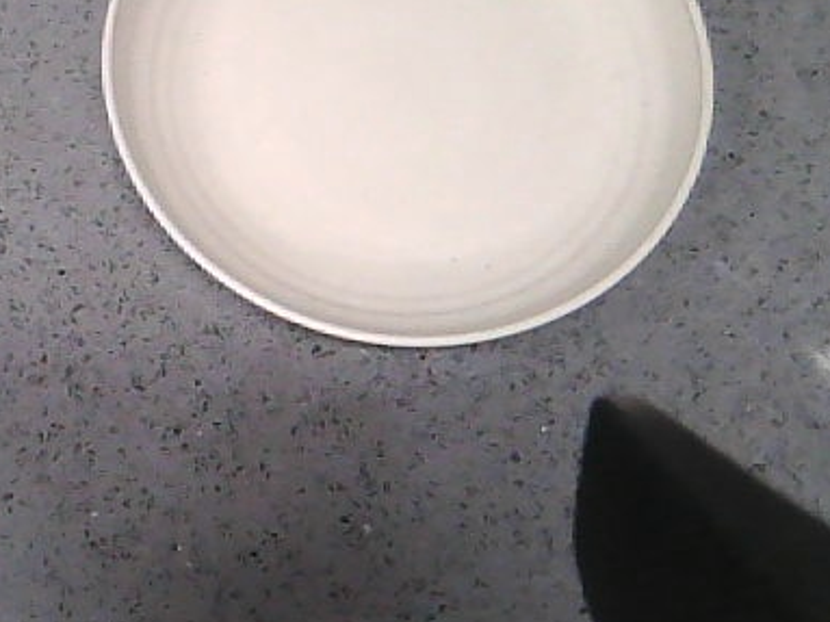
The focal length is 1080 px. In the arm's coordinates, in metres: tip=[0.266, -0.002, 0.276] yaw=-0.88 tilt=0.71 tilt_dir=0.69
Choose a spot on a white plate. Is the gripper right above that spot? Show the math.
White plate: pixel (408, 81)
Where the gripper would land: (251, 548)
Error right in the image ~ 0.052 m
Error up in the image ~ 0.151 m
Image right, in the arm's axes = (cos(yaw), sin(yaw)) = (cos(-0.88), sin(-0.88)) = (0.637, -0.771)
Image up, in the arm's axes = (-sin(yaw), cos(yaw)) = (0.771, 0.637)
Move = error right * image right + error up * image up = 0.052 * (0.637, -0.771) + 0.151 * (0.771, 0.637) = (0.150, 0.056) m
Goal = tip + move = (0.266, -0.002) + (0.150, 0.056) = (0.416, 0.054) m
Distance to move = sqrt(0.150**2 + 0.056**2) = 0.160 m
Lined up (within 0.02 m)? 0.160 >= 0.02, so no
